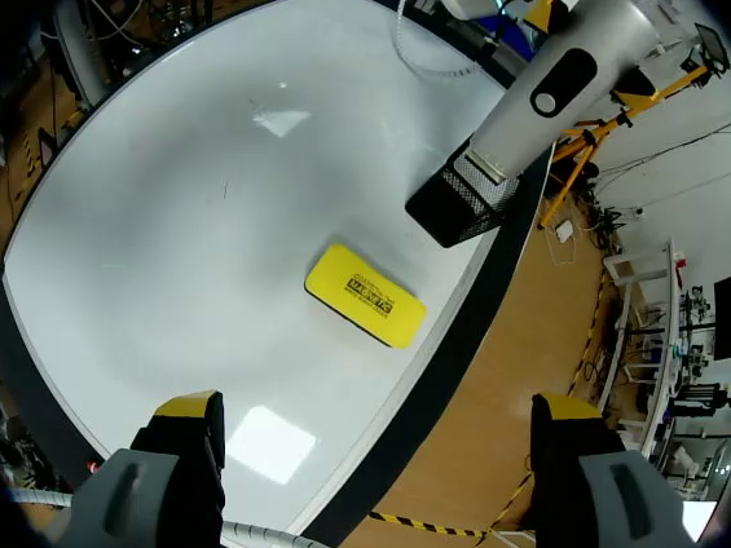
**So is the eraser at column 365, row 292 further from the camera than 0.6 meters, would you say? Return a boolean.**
False

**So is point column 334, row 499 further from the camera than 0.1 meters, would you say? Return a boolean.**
True

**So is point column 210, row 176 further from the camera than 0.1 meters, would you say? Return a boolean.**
True

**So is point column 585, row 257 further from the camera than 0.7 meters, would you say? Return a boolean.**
True

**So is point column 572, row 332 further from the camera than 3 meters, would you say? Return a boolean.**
False

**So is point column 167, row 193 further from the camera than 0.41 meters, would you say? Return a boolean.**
False

